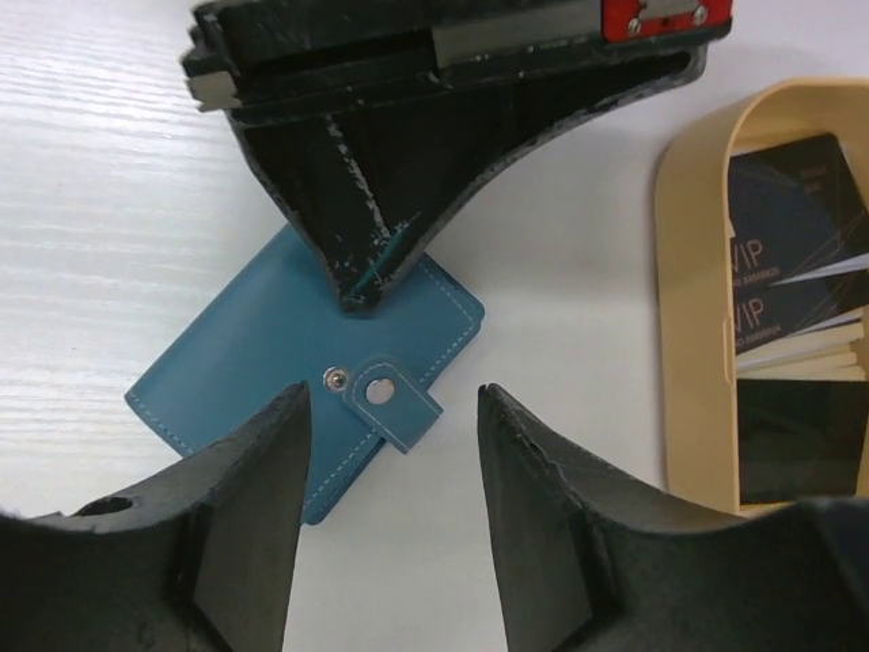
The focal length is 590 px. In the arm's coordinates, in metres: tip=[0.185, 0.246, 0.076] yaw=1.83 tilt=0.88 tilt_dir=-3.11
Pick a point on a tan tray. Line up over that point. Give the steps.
Tan tray: at (852, 107)
Where the gripper would land: (354, 372)
Error right in the image ~ 0.198 m
Error up in the image ~ 0.102 m
Image right, in the arm's axes = (cos(yaw), sin(yaw)) = (cos(1.83), sin(1.83)) = (-0.256, 0.967)
Image up, in the arm's axes = (-sin(yaw), cos(yaw)) = (-0.967, -0.256)
Move = error right * image right + error up * image up = 0.198 * (-0.256, 0.967) + 0.102 * (-0.967, -0.256) = (-0.149, 0.165) m
Goal = tip + move = (0.185, 0.246) + (-0.149, 0.165) = (0.036, 0.411) m
Length of the move = sqrt((-0.149)**2 + 0.165**2) = 0.222 m
Lined up before the move (within 0.02 m)? 0.222 >= 0.02, so no
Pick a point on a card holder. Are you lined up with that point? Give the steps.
Card holder: at (272, 338)
Where the gripper would land: (354, 372)
Error right in the image ~ -0.027 m
Error up in the image ~ 0.011 m
Image right, in the arm's axes = (cos(yaw), sin(yaw)) = (cos(1.83), sin(1.83)) = (-0.256, 0.967)
Image up, in the arm's axes = (-sin(yaw), cos(yaw)) = (-0.967, -0.256)
Move = error right * image right + error up * image up = -0.027 * (-0.256, 0.967) + 0.011 * (-0.967, -0.256) = (-0.004, -0.029) m
Goal = tip + move = (0.185, 0.246) + (-0.004, -0.029) = (0.181, 0.217) m
Length of the move = sqrt((-0.004)**2 + (-0.029)**2) = 0.029 m
Lined up (within 0.02 m)? 0.029 >= 0.02, so no
